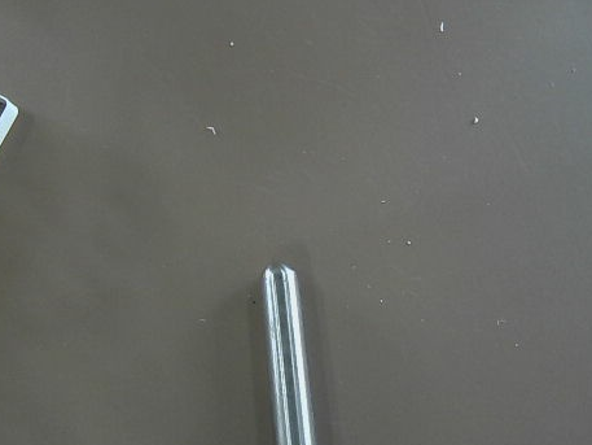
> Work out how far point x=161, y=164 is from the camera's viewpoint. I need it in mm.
Somewhere near 392mm.
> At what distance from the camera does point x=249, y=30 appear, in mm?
Depth: 412mm.
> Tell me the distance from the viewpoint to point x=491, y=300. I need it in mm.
383mm.
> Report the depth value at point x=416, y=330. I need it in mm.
Estimated at 378mm.
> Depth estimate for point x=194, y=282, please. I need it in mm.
Approximately 379mm.
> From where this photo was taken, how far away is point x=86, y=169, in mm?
Looks like 390mm.
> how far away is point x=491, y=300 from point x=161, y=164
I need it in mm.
About 229mm apart.
